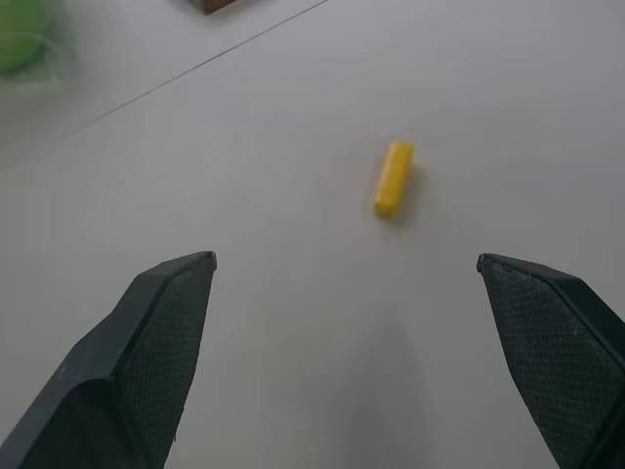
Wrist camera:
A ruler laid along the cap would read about 0.04 m.
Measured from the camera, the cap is 0.16 m away.
